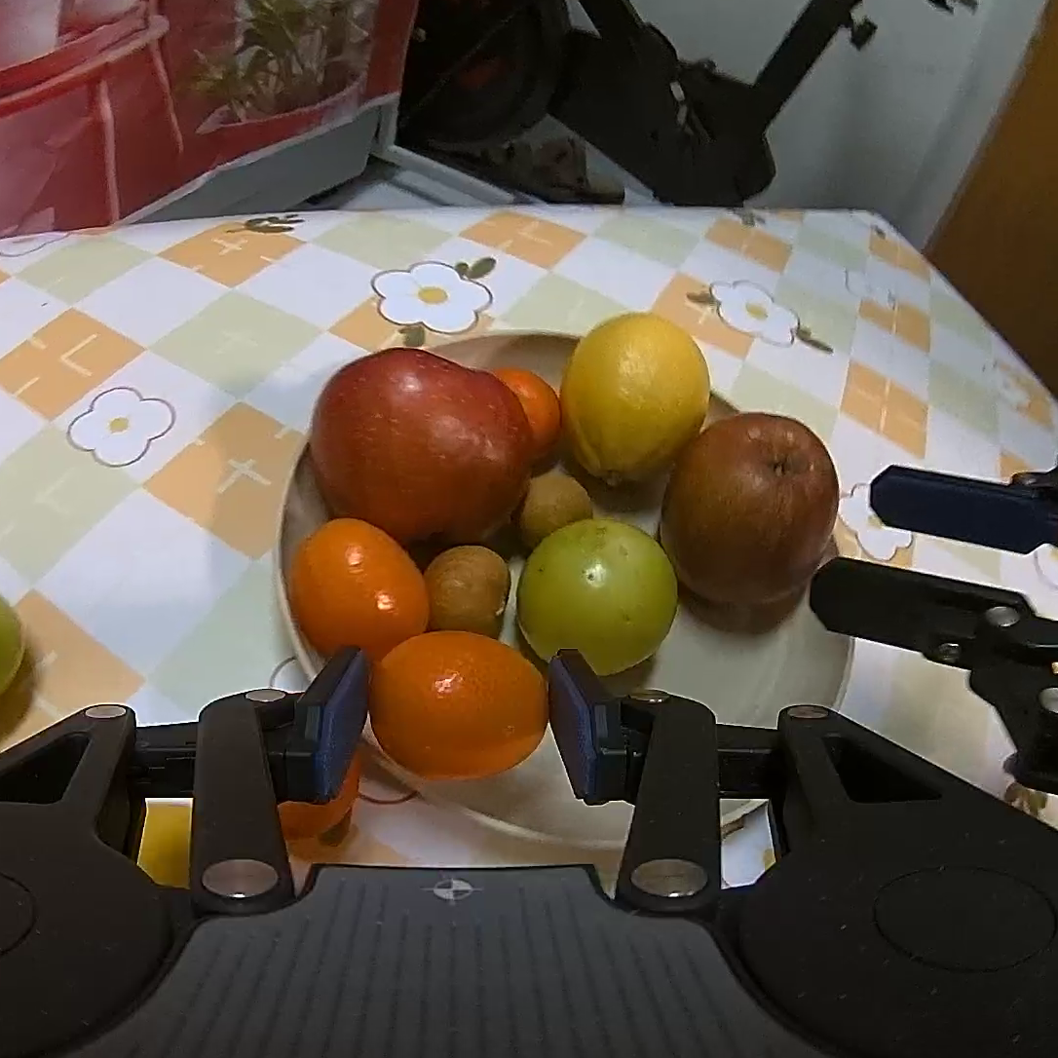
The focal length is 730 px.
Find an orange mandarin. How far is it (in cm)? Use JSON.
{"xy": [460, 716], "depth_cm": 14.1}
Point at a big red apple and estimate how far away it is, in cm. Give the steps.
Pixel: (416, 443)
Opposite edges: (315, 409), (524, 488)
Apparent size = √((524 - 315)² + (488 - 409)²) = 223 px
Actual size ≈ 6.7 cm
Distance from the camera = focal length × actual size / apparent size = 730 × 6.7 / 223 = 21.9 cm
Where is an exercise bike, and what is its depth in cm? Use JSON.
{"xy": [664, 78], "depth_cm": 88.8}
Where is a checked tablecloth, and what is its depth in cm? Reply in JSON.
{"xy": [80, 438], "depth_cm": 25.5}
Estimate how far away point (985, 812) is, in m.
0.057
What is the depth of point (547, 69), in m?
1.080
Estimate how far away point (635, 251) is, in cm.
39.1
